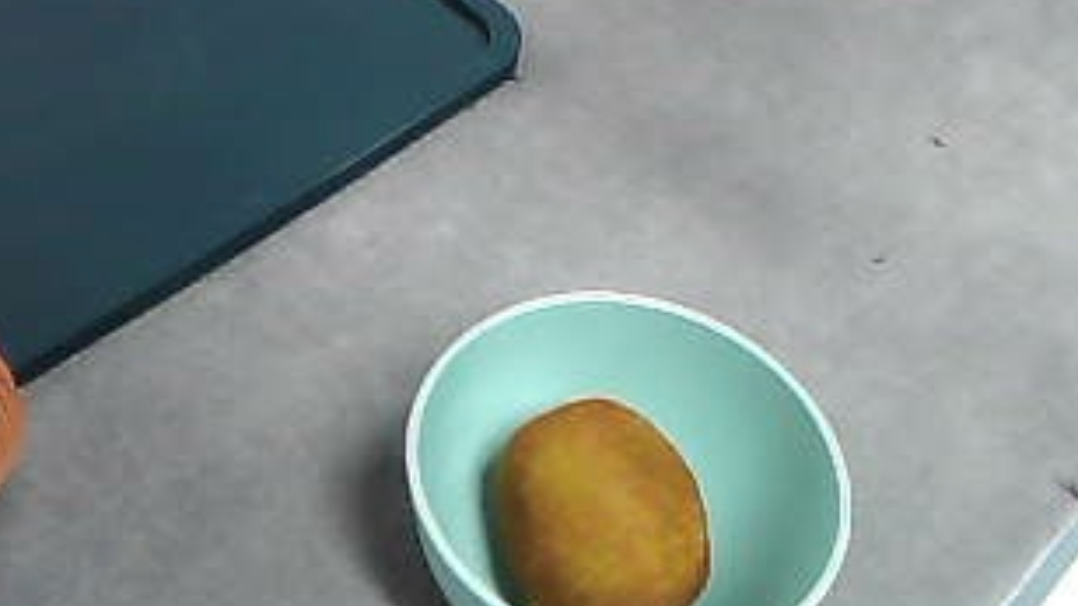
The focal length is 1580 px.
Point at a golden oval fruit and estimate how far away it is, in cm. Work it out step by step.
Position in the image: (600, 520)
Opposite edges: (494, 557), (697, 489)
Apparent size = √((697 - 494)² + (557 - 489)²) = 214 px
Actual size ≈ 5.9 cm
Depth = focal length × actual size / apparent size = 1580 × 5.9 / 214 = 43.6 cm
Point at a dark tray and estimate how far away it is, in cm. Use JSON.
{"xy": [106, 82], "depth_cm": 54.3}
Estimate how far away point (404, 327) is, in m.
0.508
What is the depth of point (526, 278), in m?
0.531
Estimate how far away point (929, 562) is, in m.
0.489
